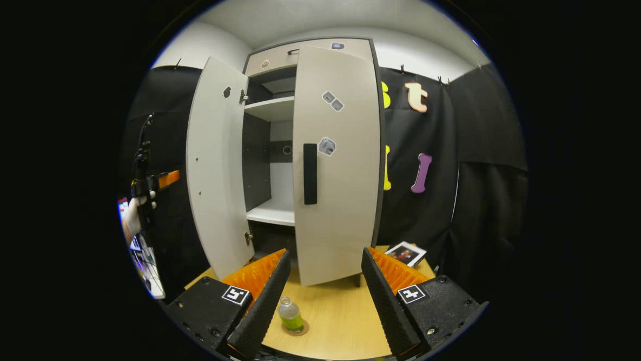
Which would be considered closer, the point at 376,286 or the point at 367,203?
the point at 376,286

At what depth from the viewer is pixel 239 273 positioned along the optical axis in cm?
9.0

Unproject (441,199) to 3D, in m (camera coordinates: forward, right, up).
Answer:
(0.972, 0.917, -0.140)

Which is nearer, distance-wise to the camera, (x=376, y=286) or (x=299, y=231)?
(x=376, y=286)

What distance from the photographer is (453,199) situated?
3.093 ft

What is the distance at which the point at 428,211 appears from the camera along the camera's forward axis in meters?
1.000

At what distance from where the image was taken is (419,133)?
927 millimetres

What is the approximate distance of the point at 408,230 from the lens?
103.8 cm

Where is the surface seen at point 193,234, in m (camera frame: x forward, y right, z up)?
(0.718, -0.806, -0.356)

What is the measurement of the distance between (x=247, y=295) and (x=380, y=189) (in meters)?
0.469

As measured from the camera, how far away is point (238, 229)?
0.546 metres

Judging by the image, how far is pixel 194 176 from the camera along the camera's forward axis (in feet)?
1.152

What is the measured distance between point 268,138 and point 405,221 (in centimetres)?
107.3

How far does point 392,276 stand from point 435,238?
135.9 cm

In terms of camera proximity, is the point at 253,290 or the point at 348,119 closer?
the point at 253,290

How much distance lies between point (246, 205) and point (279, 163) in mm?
308

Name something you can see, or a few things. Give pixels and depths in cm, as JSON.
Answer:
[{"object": "bottle", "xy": [289, 315], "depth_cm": 26.8}]

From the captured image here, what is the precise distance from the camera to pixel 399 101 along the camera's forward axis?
0.901m
